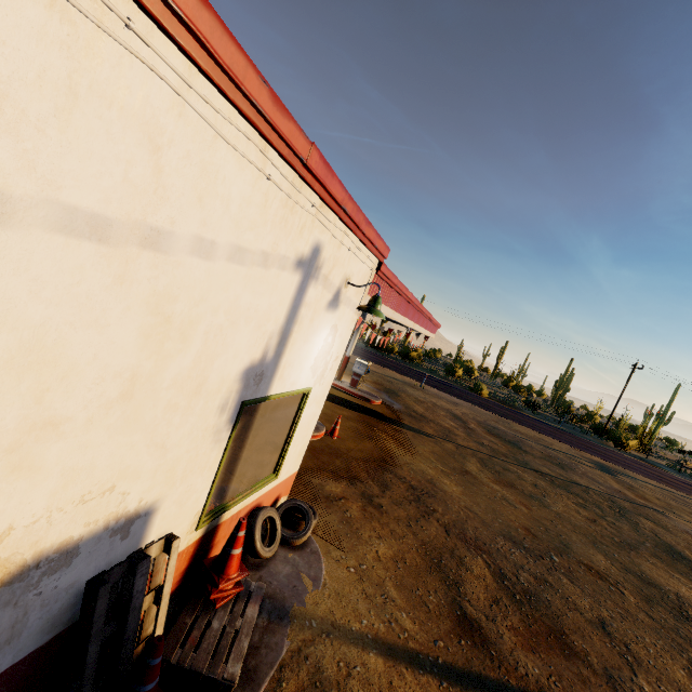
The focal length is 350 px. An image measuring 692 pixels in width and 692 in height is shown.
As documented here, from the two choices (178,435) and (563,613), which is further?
(563,613)

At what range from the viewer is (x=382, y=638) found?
179 inches

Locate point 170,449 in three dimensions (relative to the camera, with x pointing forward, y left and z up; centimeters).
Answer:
(296, 150, -88)

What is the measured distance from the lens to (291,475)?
612 cm

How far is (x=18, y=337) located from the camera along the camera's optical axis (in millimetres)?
1664

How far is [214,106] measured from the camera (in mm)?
2082

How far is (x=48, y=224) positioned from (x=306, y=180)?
6.73ft

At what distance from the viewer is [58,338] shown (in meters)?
1.83

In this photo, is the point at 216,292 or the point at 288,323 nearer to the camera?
the point at 216,292

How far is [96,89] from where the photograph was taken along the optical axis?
1.56 metres

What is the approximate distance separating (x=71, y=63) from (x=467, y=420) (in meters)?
21.3

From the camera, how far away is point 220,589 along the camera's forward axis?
4.04 m

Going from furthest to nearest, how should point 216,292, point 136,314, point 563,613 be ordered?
point 563,613 → point 216,292 → point 136,314

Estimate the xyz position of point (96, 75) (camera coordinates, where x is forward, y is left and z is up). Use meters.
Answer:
(1.54, 1.11, 1.21)

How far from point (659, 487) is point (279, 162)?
1119 inches

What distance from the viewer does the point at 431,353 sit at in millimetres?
55750

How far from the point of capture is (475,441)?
1669cm

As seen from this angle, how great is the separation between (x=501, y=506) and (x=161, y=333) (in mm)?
11033

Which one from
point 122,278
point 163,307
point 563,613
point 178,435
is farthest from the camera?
point 563,613

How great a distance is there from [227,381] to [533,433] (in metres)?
25.1

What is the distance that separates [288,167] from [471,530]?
871 cm

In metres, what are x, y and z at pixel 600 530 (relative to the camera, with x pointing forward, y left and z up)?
(11.20, -8.24, -5.97)

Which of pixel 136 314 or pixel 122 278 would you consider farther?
pixel 136 314
